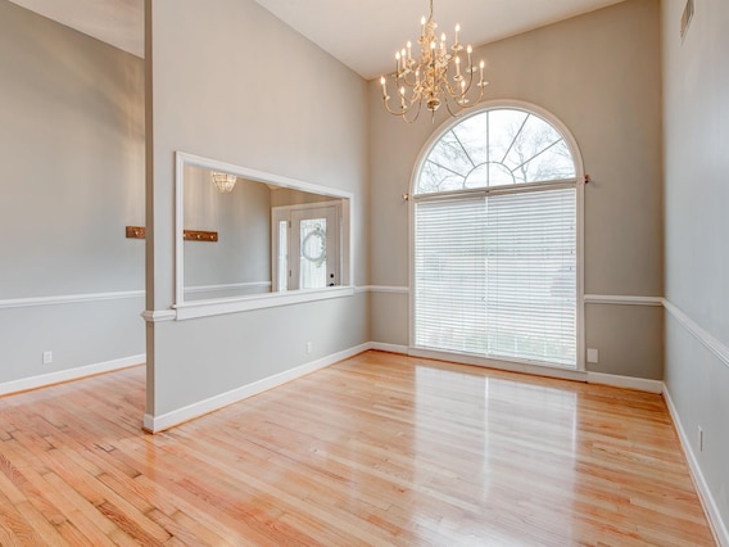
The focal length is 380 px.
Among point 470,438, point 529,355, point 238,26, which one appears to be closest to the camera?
point 470,438

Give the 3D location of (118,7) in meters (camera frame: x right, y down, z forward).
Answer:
(-2.42, -2.62, 3.72)

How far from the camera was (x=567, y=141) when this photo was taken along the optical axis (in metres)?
4.02

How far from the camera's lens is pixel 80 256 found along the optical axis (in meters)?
4.18

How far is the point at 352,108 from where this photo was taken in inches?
201

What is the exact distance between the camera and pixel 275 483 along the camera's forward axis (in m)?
2.22

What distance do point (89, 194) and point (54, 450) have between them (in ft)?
9.21

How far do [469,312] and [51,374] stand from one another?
4.62m

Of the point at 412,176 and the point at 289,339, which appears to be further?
the point at 412,176

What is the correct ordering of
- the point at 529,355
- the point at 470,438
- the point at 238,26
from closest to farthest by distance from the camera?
the point at 470,438 < the point at 238,26 < the point at 529,355

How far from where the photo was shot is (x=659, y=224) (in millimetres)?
3597

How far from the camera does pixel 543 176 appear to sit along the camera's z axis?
416cm

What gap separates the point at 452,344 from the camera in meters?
4.79

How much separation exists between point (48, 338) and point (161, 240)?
2178 millimetres

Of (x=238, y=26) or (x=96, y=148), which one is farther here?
(x=96, y=148)

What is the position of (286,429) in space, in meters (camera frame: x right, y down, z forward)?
(-0.60, 1.20, 2.93)

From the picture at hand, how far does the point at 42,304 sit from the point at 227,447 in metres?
2.79

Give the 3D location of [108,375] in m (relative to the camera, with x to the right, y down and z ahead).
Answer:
(-2.89, 1.15, 4.27)

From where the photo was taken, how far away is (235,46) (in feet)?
11.5

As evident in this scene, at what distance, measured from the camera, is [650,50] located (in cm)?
361

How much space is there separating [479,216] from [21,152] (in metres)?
4.84

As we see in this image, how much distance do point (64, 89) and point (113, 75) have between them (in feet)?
1.93

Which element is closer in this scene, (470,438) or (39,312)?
(470,438)
